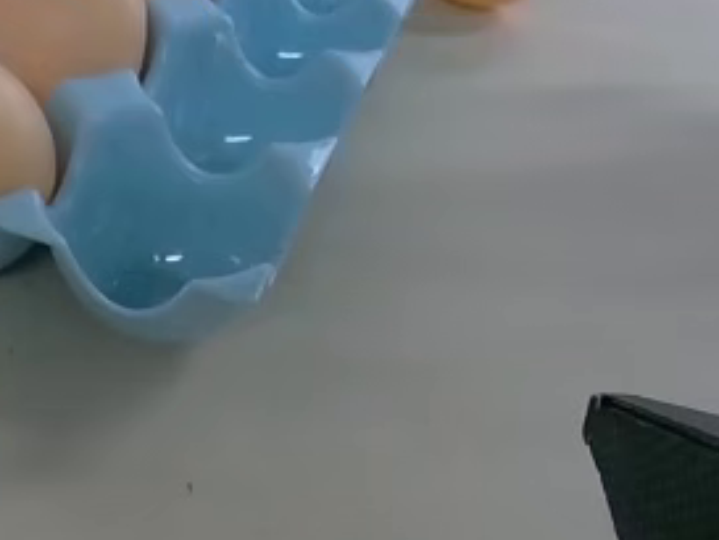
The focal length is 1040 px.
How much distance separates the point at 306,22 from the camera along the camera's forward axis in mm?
286

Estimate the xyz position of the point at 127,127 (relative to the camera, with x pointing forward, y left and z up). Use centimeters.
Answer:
(20.4, 4.6, 2.8)

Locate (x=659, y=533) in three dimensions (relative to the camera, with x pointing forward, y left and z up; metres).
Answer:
(0.094, -0.026, -0.023)

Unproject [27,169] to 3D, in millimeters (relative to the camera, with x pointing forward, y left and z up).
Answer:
(189, 62, 19)

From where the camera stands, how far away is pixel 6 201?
7.07 inches

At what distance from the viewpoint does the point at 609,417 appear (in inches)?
4.08

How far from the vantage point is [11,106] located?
0.189 meters

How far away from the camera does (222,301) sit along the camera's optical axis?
16.9cm

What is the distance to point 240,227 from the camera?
0.675 feet

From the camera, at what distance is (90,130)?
201 mm

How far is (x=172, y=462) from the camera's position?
7.05 inches

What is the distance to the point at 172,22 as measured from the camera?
0.241m
